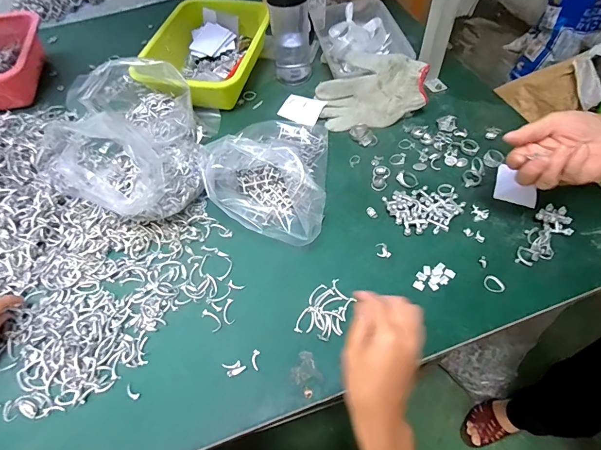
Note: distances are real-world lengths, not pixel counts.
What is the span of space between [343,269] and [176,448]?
0.259 meters

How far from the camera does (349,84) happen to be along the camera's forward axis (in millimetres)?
612

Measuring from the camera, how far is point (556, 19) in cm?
149.6

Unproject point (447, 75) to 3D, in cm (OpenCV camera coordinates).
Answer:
(27.3, -27.7, 66.3)

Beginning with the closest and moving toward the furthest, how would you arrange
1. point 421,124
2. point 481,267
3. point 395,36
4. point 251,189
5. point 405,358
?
1. point 405,358
2. point 481,267
3. point 251,189
4. point 421,124
5. point 395,36

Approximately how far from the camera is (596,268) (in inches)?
16.85

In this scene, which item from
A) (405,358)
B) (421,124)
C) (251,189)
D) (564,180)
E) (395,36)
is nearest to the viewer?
(405,358)

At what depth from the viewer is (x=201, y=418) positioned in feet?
1.210

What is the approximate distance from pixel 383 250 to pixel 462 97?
35.8cm

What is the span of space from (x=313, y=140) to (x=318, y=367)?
333 millimetres

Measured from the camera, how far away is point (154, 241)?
48.9 cm

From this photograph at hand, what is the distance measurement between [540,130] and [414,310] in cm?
24.1

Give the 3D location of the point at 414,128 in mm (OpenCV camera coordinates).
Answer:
(185, -155, 580)

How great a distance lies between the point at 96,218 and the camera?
0.507m

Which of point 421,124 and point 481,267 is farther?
point 421,124

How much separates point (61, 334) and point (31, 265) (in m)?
0.126

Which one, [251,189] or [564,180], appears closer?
[564,180]

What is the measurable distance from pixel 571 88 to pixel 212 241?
1.263 metres

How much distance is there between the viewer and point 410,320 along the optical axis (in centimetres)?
34.4

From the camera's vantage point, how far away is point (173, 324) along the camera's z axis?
42.7 centimetres

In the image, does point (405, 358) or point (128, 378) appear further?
point (128, 378)

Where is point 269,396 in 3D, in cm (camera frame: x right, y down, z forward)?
(-3.2, 17.9, 37.7)

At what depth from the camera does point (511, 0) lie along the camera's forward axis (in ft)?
6.577
